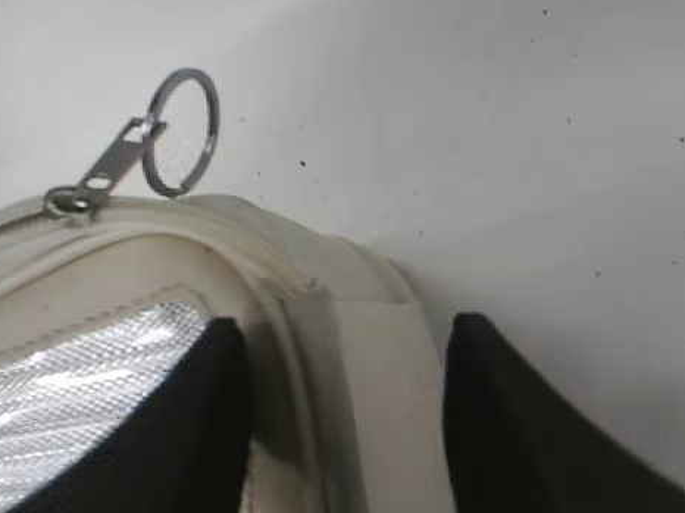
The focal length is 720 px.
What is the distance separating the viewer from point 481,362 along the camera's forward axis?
10.0cm

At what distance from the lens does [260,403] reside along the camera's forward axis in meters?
0.122

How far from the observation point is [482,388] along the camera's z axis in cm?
9.5

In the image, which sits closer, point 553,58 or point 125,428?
point 125,428

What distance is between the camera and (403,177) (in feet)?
0.788

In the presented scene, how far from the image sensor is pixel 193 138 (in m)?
0.267

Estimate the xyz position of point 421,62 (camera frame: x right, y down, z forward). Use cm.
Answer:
(2.7, -6.6, 24.1)

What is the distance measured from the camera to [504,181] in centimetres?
22.9

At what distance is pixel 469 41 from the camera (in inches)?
9.29

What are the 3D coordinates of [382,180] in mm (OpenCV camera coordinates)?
(14, -26, 242)

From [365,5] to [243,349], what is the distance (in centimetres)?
17.3

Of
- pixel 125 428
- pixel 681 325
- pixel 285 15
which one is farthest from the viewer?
pixel 285 15

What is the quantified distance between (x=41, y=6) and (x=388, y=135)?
15.9cm

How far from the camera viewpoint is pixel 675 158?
214 millimetres

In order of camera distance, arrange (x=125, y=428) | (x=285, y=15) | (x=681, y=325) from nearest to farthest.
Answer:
(x=125, y=428)
(x=681, y=325)
(x=285, y=15)

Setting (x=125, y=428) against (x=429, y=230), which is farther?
(x=429, y=230)

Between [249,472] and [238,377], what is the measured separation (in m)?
0.020

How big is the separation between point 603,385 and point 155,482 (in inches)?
6.76

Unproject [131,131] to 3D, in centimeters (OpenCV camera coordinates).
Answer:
(-8.0, -4.8, 27.6)

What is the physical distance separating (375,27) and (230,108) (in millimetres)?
60

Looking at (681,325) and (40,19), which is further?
(40,19)

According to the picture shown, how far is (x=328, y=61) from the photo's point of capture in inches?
9.91
